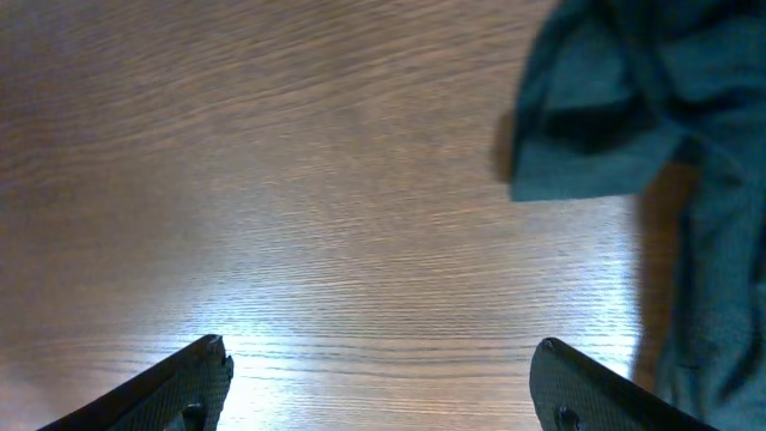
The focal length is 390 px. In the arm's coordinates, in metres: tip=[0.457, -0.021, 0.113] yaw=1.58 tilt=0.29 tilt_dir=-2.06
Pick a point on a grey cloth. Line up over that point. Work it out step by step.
Grey cloth: at (642, 96)
Going straight down, the gripper lands at: (438, 216)
Offset right in the picture ≈ 0.079 m
Offset up in the picture ≈ 0.061 m
Picture right, in the arm's axes = (cos(yaw), sin(yaw)) = (cos(1.58), sin(1.58)) = (-0.009, 1.000)
Picture up, in the arm's axes = (-sin(yaw), cos(yaw)) = (-1.000, -0.009)
Move = offset right * picture right + offset up * picture up = 0.079 * (-0.009, 1.000) + 0.061 * (-1.000, -0.009) = (-0.062, 0.078) m
New position = tip + move = (0.457, -0.021) + (-0.062, 0.078) = (0.395, 0.057) m
Length of the move = sqrt((-0.062)^2 + 0.078^2) = 0.100 m
Lined up before moving (within 0.02 m)? 0.100 >= 0.02, so no
